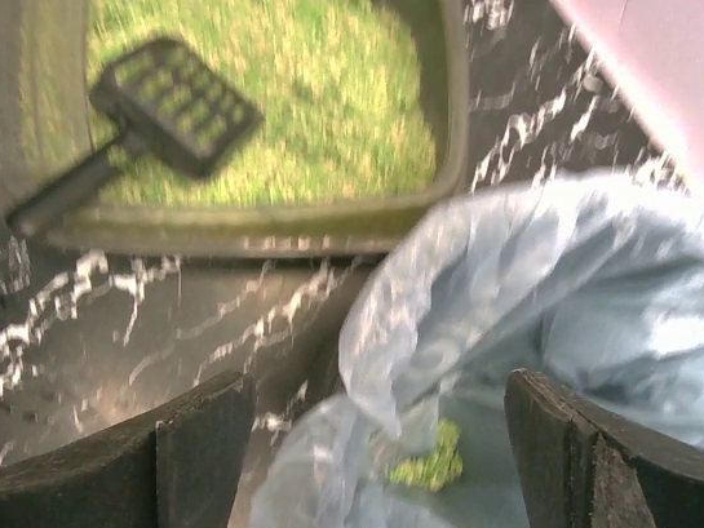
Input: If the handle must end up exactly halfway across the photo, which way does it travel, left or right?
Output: right
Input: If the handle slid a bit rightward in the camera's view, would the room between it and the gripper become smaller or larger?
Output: smaller
